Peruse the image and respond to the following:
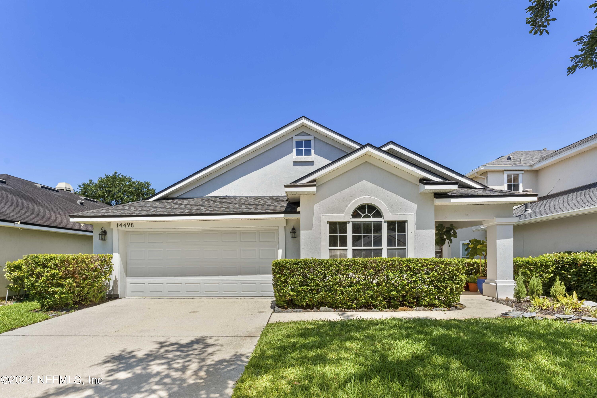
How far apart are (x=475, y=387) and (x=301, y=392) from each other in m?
2.09

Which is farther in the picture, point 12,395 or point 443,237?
point 443,237

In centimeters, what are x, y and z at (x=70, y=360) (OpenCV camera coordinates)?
(-378, 268, 462)

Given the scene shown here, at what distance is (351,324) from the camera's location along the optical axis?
6.00 m

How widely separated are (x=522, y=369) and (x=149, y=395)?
16.1 ft

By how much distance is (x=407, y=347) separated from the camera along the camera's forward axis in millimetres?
4555

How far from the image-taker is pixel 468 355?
4.23 m

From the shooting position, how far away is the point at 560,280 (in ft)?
29.4

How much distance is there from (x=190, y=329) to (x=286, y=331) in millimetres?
2208

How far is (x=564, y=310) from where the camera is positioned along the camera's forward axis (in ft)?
22.8

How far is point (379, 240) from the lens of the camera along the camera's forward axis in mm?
8461

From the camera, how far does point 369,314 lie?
23.5ft

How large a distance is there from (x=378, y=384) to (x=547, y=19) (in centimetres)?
756

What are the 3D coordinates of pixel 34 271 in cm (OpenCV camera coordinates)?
(-769, 210, 812)

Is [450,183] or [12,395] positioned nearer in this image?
[12,395]

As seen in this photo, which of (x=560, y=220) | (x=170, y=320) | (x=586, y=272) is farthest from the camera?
(x=560, y=220)

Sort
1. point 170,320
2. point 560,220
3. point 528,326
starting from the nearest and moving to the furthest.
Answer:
point 528,326 → point 170,320 → point 560,220

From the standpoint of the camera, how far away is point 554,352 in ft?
13.9

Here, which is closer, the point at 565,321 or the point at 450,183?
the point at 565,321

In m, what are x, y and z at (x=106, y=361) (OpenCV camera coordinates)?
(-3.13, 2.66, 4.55)

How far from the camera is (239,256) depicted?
998cm

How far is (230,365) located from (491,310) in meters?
6.98

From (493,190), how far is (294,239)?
6899 mm
